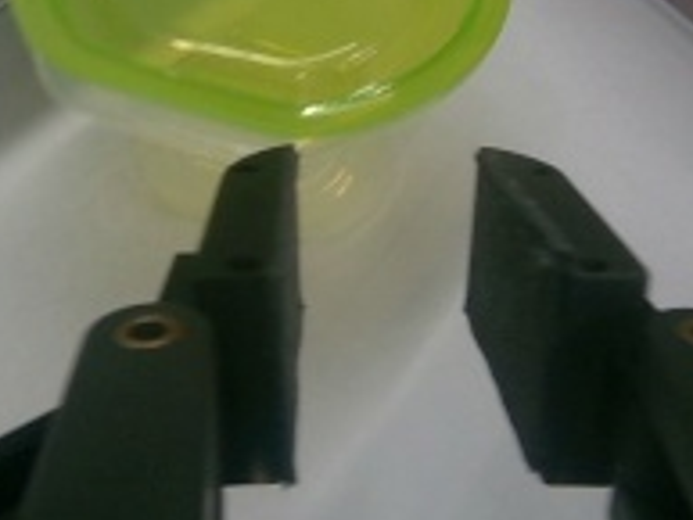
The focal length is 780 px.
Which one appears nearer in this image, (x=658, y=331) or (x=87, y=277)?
(x=658, y=331)

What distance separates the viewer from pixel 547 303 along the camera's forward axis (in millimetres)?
85

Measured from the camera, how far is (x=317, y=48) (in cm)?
16.2

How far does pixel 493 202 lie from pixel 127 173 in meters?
0.13

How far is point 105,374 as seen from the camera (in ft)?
0.23

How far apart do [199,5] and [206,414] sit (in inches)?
4.73

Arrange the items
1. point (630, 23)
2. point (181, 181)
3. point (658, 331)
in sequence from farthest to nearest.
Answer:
point (630, 23), point (181, 181), point (658, 331)

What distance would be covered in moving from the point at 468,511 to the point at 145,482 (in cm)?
12.1

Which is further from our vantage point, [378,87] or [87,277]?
[87,277]

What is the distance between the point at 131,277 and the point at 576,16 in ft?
0.56

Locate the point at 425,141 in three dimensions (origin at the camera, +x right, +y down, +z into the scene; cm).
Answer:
(2.2, -3.4, 22.2)

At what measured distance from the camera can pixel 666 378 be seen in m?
0.07

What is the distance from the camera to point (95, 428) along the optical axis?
0.07 meters

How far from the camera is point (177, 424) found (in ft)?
0.21

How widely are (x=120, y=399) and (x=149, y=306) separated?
0.01 metres

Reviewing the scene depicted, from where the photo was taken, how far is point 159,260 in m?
0.19

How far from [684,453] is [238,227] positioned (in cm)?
5.3

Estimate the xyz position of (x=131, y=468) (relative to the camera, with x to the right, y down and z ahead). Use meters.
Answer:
(-0.017, 0.016, 0.061)

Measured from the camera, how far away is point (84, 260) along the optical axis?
0.19 meters

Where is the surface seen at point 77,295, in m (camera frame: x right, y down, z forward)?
(-0.063, 0.008, 0.183)

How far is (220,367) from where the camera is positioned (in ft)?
0.27

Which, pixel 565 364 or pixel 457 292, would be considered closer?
pixel 565 364

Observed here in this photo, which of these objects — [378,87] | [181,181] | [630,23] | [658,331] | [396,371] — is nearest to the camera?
[658,331]
